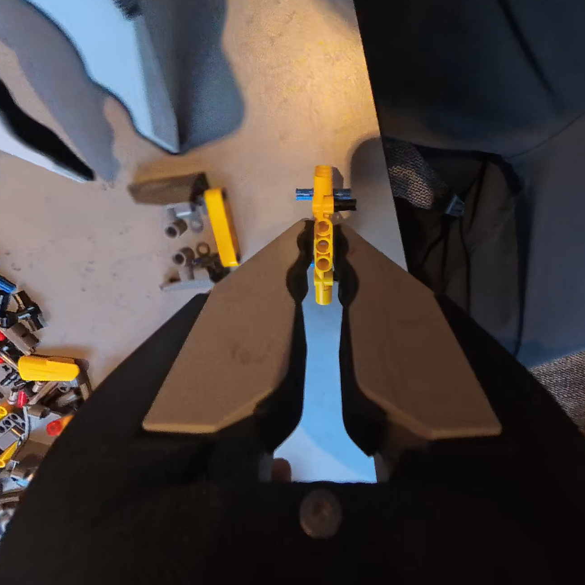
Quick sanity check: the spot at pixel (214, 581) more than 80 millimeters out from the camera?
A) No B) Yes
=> A)
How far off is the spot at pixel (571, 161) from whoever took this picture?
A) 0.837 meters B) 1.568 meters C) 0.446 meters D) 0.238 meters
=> D)
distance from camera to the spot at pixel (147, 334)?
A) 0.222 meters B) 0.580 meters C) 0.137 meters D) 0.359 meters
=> A)
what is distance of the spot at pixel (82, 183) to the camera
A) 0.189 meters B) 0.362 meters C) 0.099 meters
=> A)
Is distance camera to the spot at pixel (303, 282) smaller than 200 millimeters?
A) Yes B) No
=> A)
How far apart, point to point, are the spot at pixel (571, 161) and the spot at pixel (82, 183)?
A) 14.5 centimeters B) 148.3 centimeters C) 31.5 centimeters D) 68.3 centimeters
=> C)
